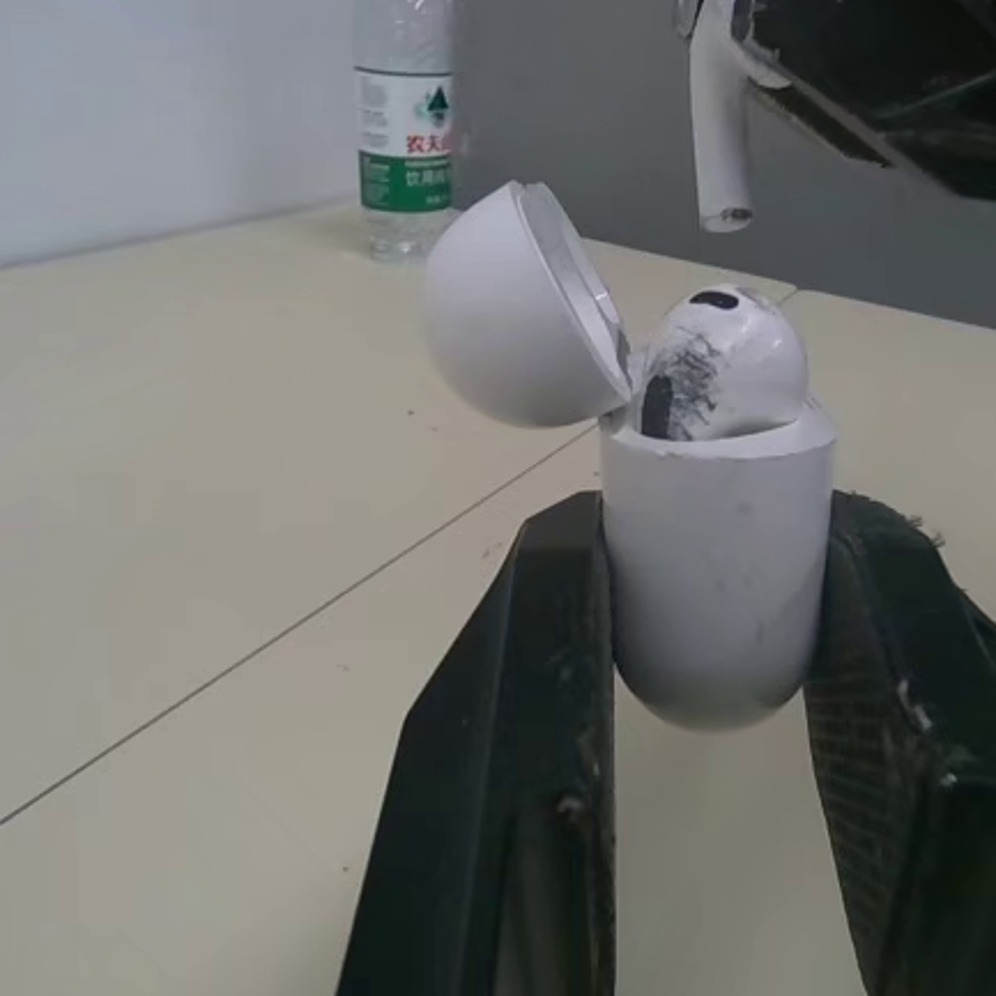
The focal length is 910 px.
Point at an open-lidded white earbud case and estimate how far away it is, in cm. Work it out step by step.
Location: (716, 438)
Opposite edges: (517, 184), (805, 668)
Span in the image = √((805 − 517)² + (668 − 184)²) = 563 px
Actual span ≈ 4.8 cm
Distance from the camera = focal length × actual span / span in the image = 910 × 4.8 / 563 = 7.8 cm
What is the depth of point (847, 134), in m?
0.088
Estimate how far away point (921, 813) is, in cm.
6.0
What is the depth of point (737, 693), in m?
0.077
